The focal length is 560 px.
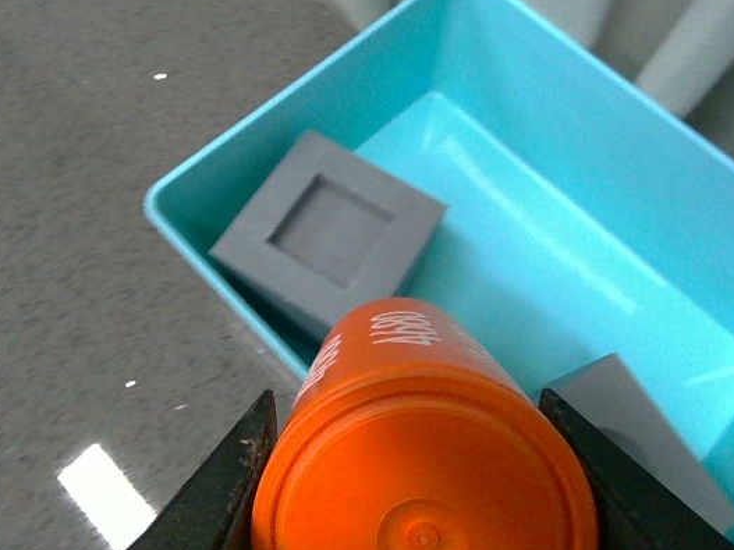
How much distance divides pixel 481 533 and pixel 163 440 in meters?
0.287

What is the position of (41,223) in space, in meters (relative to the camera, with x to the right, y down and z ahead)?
(-0.218, -0.035, 0.362)

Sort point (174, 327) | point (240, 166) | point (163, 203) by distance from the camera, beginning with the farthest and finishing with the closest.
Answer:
point (174, 327) → point (240, 166) → point (163, 203)

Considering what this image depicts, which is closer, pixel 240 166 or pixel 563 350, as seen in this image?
pixel 240 166

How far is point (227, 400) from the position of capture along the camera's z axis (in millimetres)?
329

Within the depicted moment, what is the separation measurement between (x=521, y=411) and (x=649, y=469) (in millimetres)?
218

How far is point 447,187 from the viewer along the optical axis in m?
0.388

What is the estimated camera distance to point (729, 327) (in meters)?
0.362

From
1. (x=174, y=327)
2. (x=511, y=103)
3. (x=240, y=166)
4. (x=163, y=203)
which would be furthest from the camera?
(x=511, y=103)

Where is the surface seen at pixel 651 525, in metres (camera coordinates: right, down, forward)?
(0.034, 0.030, 0.067)

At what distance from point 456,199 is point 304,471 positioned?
0.330 metres

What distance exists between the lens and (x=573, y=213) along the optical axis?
1.268ft

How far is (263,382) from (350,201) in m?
0.123

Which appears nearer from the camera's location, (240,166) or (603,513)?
(603,513)

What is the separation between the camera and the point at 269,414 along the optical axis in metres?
0.090

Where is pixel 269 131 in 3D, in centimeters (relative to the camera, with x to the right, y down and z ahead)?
(-5.2, -7.7, 29.7)

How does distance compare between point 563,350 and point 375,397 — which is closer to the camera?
point 375,397

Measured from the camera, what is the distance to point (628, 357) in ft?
1.156

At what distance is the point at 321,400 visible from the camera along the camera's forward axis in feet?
0.244

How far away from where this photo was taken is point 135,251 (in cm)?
35.9

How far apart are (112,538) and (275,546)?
0.282 meters

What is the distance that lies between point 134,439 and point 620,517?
0.306 metres

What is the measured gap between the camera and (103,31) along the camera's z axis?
421 mm
